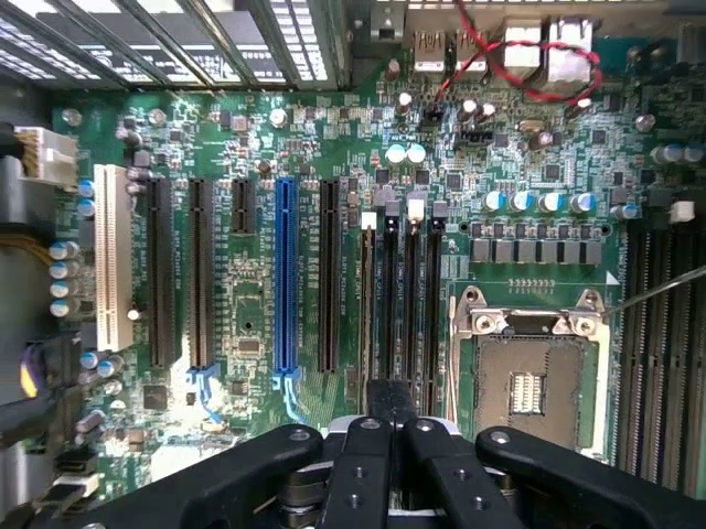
**How far back from the lens is the square silver chip holder? If something is missing from the image, reply "None".**
206 mm

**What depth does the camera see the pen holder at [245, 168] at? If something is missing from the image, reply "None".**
None

**Can the camera see the big green main board right now? (Y/N)**
Y

